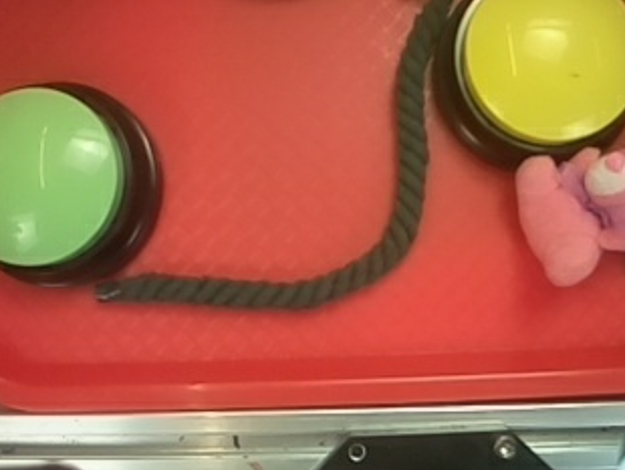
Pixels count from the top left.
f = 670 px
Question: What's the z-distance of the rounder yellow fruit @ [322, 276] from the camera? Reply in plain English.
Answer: I can't spot any rounder yellow fruit.

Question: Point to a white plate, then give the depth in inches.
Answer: There isn't a white plate in this view.

Question: What distance separates the pale-green dome button from the camera? Reply in plain English.
Answer: The image puts the pale-green dome button at a depth of 10.4 in.

Question: Point to the red tray, then give the depth in inches.
Answer: [287, 115], 11.6 in

